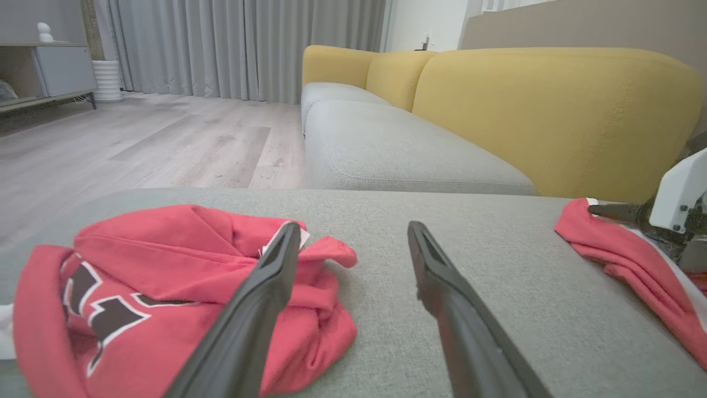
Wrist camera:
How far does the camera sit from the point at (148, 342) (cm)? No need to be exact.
13 centimetres
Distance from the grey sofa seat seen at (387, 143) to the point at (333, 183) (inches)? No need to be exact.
8 inches
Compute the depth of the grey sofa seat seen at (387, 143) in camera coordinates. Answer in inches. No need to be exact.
28 inches
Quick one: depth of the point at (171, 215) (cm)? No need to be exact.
19 centimetres
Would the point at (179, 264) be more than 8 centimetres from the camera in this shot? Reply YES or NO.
YES
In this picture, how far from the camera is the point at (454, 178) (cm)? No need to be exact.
63 centimetres
